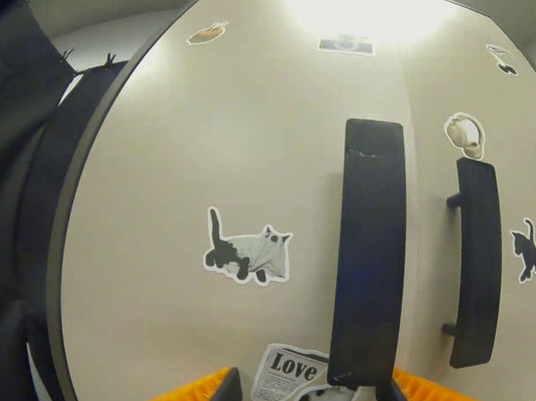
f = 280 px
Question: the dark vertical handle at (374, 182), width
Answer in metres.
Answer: 0.031 metres

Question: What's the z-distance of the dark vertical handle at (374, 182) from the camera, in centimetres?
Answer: 13.3 centimetres

